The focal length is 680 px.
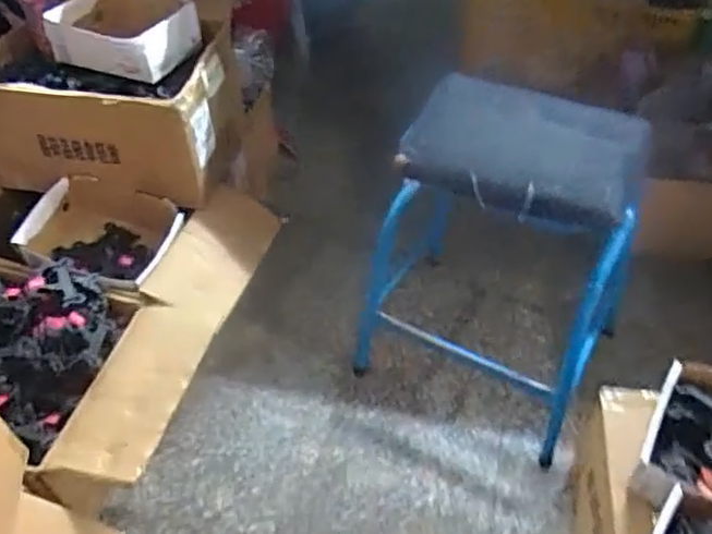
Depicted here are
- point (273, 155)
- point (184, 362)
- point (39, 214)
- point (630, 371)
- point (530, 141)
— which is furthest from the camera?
point (273, 155)

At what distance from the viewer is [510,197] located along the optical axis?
2.853 ft

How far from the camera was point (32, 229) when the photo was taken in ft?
3.885

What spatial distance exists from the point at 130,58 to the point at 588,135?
0.778m

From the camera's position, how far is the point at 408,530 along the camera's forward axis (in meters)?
1.091

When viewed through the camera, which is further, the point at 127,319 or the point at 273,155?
the point at 273,155

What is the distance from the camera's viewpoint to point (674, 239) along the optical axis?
49.46 inches

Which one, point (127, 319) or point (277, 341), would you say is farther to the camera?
point (277, 341)

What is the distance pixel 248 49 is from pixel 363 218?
42.1 cm

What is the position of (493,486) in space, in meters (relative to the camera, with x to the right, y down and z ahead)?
(0.226, 0.362, 1.127)

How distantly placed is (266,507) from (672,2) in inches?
55.38

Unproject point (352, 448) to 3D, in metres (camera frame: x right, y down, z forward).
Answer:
(-0.006, 0.315, 1.186)

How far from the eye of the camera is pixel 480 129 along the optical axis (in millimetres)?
936

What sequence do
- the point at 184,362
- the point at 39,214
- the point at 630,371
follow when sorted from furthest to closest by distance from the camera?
1. the point at 630,371
2. the point at 39,214
3. the point at 184,362

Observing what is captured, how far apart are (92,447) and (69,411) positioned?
10.4 centimetres

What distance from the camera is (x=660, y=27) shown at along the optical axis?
1585mm

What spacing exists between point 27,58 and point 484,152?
0.967 metres

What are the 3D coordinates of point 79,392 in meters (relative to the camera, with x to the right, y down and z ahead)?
(-0.419, 0.191, 1.036)

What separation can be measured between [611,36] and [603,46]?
29 millimetres

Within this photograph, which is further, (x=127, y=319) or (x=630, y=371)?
(x=630, y=371)

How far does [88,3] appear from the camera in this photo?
1.248 metres

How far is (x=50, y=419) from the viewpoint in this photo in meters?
1.014

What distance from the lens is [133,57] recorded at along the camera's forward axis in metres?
1.187
